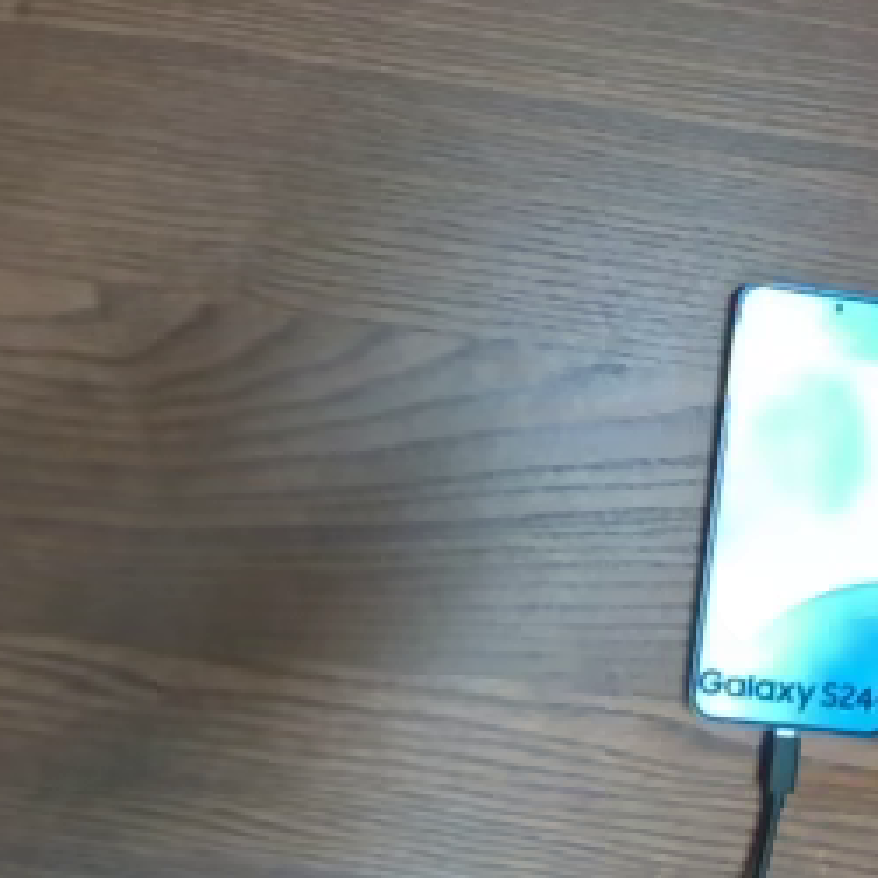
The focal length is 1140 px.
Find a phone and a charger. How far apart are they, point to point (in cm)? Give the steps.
Phone: pixel (809, 508), depth ≈ 41.1 cm
Charger: pixel (778, 778), depth ≈ 41.0 cm
Offset across the image ≈ 9.8 cm
Depth offset = 41.1 − 41.0 = 0.1 cm
Distance = √(offset across the image² + depth offset²) = √(9.8² + 0.1²) = 9.8 cm
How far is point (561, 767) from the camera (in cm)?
40.7
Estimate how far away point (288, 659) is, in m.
0.40
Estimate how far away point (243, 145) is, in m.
0.40
